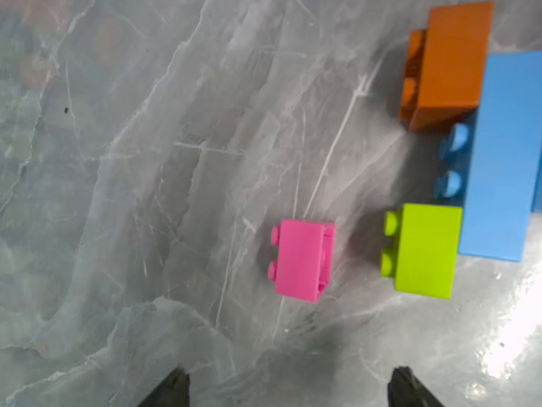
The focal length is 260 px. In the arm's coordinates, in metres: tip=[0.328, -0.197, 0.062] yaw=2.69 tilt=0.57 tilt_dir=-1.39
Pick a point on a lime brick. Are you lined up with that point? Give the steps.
Lime brick: at (424, 251)
Going straight down, the gripper lands at: (327, 330)
Gap right in the picture ~ 0.044 m
Gap up in the picture ~ 0.044 m
Picture right, in the arm's axes = (cos(yaw), sin(yaw)) = (cos(2.69), sin(2.69)) = (-0.900, 0.436)
Picture up, in the arm's axes = (-sin(yaw), cos(yaw)) = (-0.436, -0.900)
Move = gap right * picture right + gap up * picture up = 0.044 * (-0.900, 0.436) + 0.044 * (-0.436, -0.900) = (-0.059, -0.020) m
Goal = tip + move = (0.328, -0.197) + (-0.059, -0.020) = (0.269, -0.217) m
Length of the move = sqrt((-0.059)**2 + (-0.020)**2) = 0.062 m
Lined up (within 0.02 m)? 0.062 >= 0.02, so no
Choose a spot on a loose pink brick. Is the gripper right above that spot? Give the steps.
Loose pink brick: at (303, 258)
Going straight down, the gripper lands at: (327, 330)
Gap right in the picture ~ -0.003 m
Gap up in the picture ~ 0.040 m
Picture right, in the arm's axes = (cos(yaw), sin(yaw)) = (cos(2.69), sin(2.69)) = (-0.900, 0.436)
Picture up, in the arm's axes = (-sin(yaw), cos(yaw)) = (-0.436, -0.900)
Move = gap right * picture right + gap up * picture up = -0.003 * (-0.900, 0.436) + 0.040 * (-0.436, -0.900) = (-0.015, -0.037) m
Goal = tip + move = (0.328, -0.197) + (-0.015, -0.037) = (0.313, -0.234) m
Length of the move = sqrt((-0.015)**2 + (-0.037)**2) = 0.040 m
Lined up (within 0.02 m)? 0.040 >= 0.02, so no
